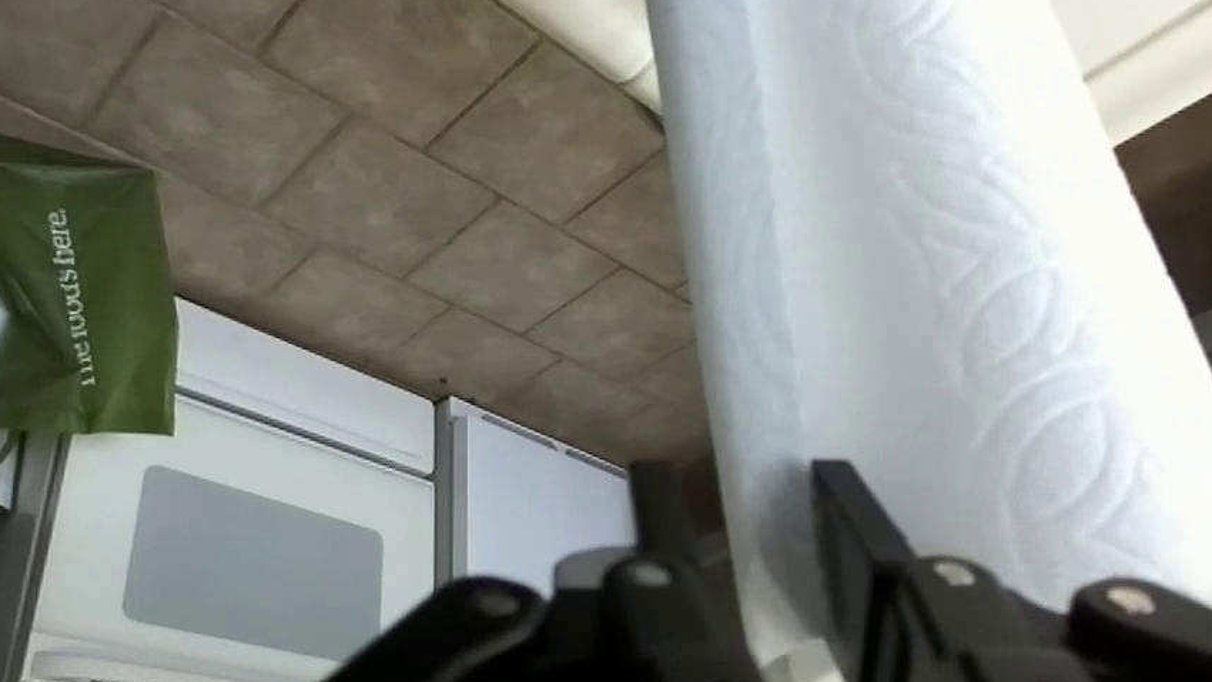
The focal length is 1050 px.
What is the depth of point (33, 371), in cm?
152.3
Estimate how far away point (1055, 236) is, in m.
0.18
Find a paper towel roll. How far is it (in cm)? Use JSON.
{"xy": [947, 341], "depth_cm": 17.5}
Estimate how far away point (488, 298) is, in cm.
211.5
